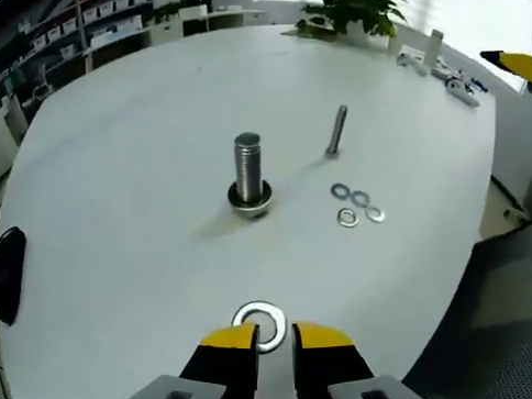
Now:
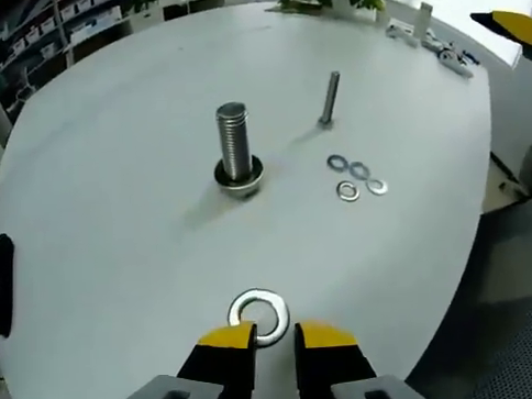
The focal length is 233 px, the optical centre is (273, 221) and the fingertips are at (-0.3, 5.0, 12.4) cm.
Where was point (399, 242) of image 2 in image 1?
[394, 267]
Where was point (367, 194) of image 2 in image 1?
[366, 221]
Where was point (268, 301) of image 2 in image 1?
[268, 313]
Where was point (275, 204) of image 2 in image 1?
[282, 227]
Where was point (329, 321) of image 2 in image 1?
[326, 324]
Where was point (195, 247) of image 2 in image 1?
[205, 261]
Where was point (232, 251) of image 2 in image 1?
[239, 266]
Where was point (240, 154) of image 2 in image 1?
[252, 179]
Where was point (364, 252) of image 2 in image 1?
[360, 274]
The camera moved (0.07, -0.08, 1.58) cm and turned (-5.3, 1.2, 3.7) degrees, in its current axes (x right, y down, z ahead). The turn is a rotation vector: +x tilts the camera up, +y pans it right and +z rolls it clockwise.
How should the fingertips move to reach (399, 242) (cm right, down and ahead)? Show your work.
Same point in image 1: (394, 267)
Lens distortion: large, but it mostly cancels out here
With the camera's turn undone = (394, 267) rotated by (5.3, -1.2, -3.7) degrees = (388, 237)
Disparity in x = 388 - 399 = -11 px
Pixels from centre = 388 - 273 = 115 px
Depth = (focal length × move right - pixels from centre × move ahead) / disparity = (233 × 0.07 - 115 × 1.58) / (-11) = (16.31 - 181.7) / (-11) = -165.39 / (-11) = 15.0 cm
Right of the camera ≈ 9.1 cm
Down from the camera ≈ 1.5 cm
Offset = (right, down, depth) - fingertips = (9.1, 1.5, 15.0) - (-0.3, 5.0, 12.4) = (9.4, -3.5, 2.6) cm
Would closing now pinch that exact spot? no
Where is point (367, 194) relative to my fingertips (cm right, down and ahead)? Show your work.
Same point in image 1: (366, 221)
Lens distortion: small
With the camera's turn undone = (366, 221) rotated by (5.3, -1.2, -3.7) degrees = (360, 194)
Disparity in x = 360 - 367 = -7 px, too small to triangulate
Depth by eye ≈ 18.0 cm
Right of the camera ≈ 7.8 cm
Down from the camera ≈ -2.2 cm
Offset = (right, down, depth) - fingertips = (7.8, -2.2, 18.0) - (-0.3, 5.0, 12.4) = (8.1, -7.2, 5.6) cm
Would closing now pinch that exact spot? no
